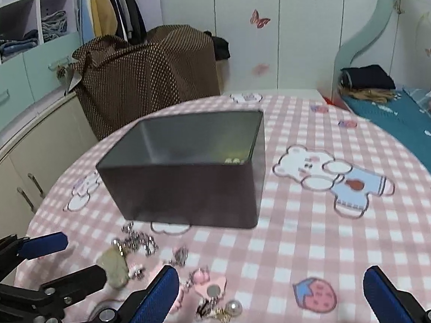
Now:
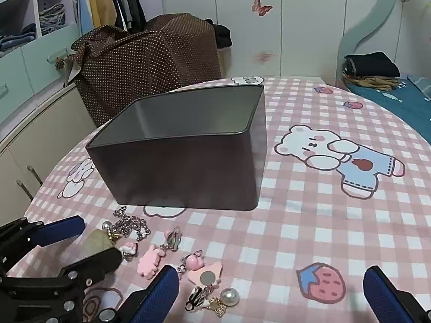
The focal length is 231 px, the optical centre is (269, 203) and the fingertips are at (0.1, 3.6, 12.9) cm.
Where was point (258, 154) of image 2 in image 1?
[258, 175]
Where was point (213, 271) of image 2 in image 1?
[218, 285]
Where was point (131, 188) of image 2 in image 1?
[137, 205]
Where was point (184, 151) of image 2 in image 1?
[188, 174]
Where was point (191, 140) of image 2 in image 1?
[195, 166]
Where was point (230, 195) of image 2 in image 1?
[232, 214]
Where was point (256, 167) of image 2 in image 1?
[256, 189]
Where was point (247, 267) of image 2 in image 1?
[249, 281]
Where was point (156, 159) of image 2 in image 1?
[164, 182]
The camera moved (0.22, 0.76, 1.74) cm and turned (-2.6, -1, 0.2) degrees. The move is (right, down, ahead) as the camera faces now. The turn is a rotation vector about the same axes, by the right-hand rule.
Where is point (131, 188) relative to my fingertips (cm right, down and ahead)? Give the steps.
Same point in image 1: (137, 205)
Lens distortion: too large to triangulate
Depth by eye ≈ 17.2 cm
Right of the camera ≈ -11.9 cm
Down from the camera ≈ -1.3 cm
Offset = (right, down, depth) - fingertips = (-11.9, -1.3, 17.2) - (0.1, 3.6, 12.9) = (-12.0, -4.9, 4.3) cm
Between the fingers? no
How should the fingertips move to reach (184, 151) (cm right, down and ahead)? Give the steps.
Same point in image 1: (188, 174)
Lens distortion: too large to triangulate
Depth by eye ≈ 14.1 cm
Right of the camera ≈ -5.6 cm
Down from the camera ≈ -3.4 cm
Offset = (right, down, depth) - fingertips = (-5.6, -3.4, 14.1) - (0.1, 3.6, 12.9) = (-5.7, -7.0, 1.2) cm
Between the fingers? no
